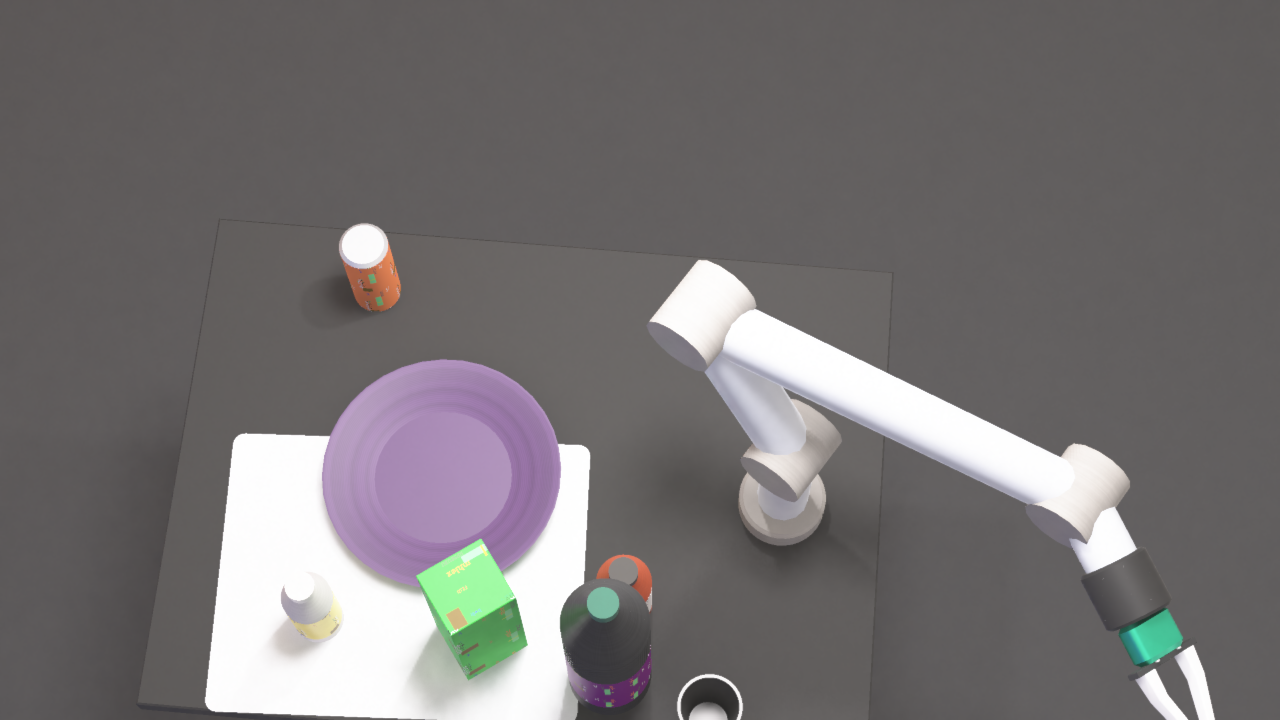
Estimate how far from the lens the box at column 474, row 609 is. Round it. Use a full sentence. In this image, the depth of the box at column 474, row 609 is roughly 2.1 m.
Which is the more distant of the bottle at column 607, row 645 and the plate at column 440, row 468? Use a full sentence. Of the bottle at column 607, row 645 and the plate at column 440, row 468, the more distant from the viewpoint is the plate.
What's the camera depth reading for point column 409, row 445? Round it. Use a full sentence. From where the picture was taken, point column 409, row 445 is about 2.4 m away.
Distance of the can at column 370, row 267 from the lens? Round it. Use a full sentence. In this image, the depth of the can at column 370, row 267 is roughly 2.3 m.
